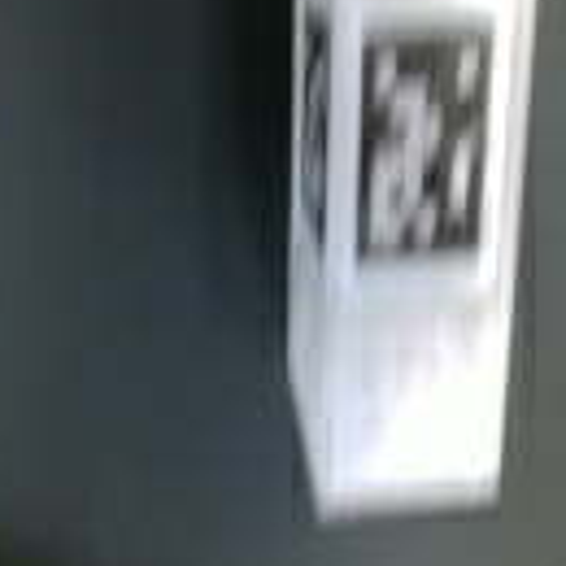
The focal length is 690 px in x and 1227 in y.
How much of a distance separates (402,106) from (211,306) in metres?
0.049

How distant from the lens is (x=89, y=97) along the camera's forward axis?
12.4 centimetres

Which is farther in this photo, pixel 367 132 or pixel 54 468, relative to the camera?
pixel 54 468

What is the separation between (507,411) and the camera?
0.502 ft

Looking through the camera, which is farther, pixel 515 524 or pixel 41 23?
pixel 515 524

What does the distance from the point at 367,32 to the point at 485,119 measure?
20 mm

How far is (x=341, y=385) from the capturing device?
4.34 inches

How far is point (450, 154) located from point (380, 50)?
0.047 feet

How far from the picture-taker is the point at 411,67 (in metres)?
0.103

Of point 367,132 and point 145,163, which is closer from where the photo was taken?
point 367,132

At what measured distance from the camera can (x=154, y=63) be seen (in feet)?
0.411

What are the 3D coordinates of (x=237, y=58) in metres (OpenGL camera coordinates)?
(-0.009, 0.024, -0.128)

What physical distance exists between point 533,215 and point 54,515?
0.104 metres

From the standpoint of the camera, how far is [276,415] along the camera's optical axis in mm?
143

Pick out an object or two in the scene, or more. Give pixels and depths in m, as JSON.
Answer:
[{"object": "leg", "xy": [411, 163], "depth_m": 0.105}]

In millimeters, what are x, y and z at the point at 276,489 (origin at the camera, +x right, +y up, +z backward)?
(-1, -25, -146)

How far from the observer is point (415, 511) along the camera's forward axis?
154 mm

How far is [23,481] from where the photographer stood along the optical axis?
136mm
